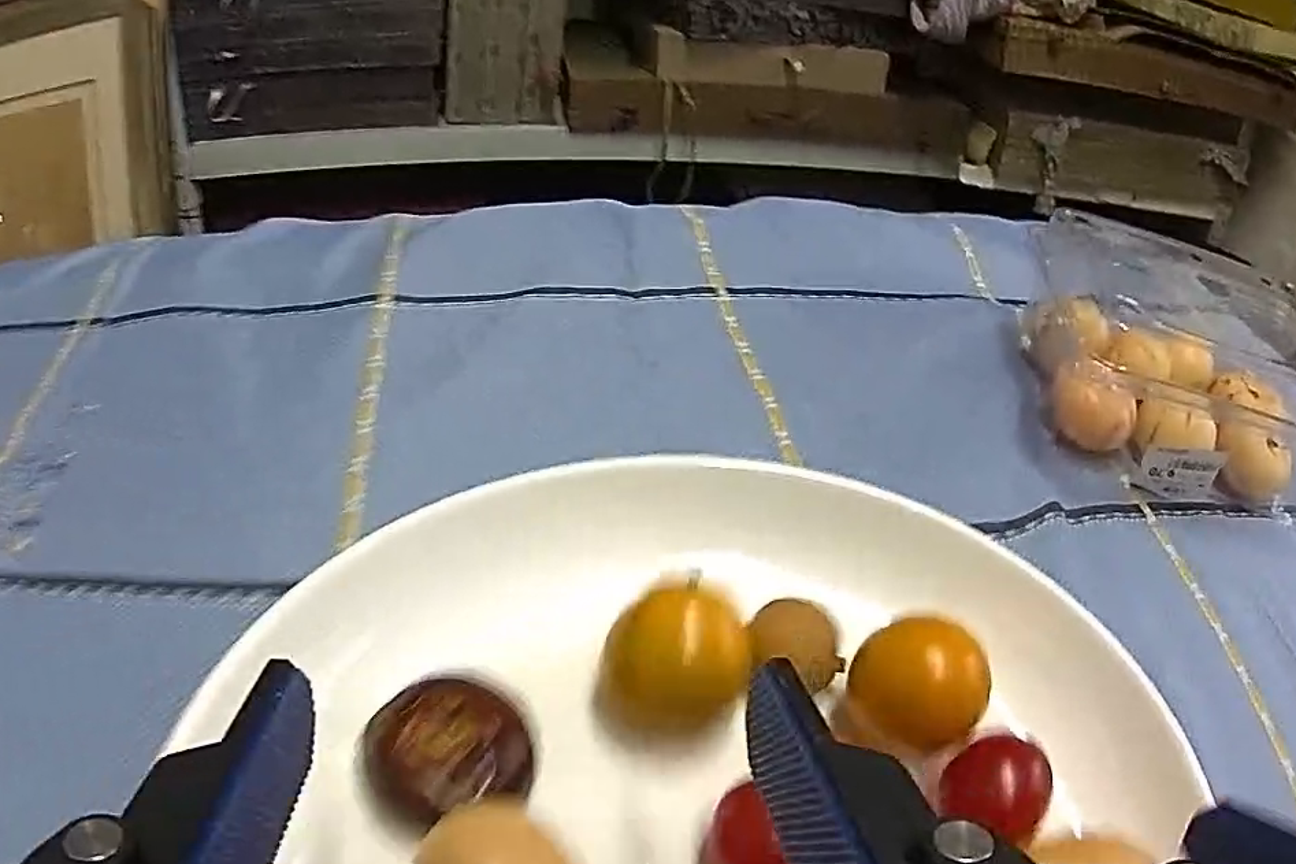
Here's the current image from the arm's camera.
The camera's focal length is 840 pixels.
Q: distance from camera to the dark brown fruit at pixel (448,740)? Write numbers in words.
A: one hundred eighty-three millimetres
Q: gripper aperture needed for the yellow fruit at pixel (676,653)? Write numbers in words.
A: thirty-five millimetres
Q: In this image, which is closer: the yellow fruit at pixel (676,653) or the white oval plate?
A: the yellow fruit
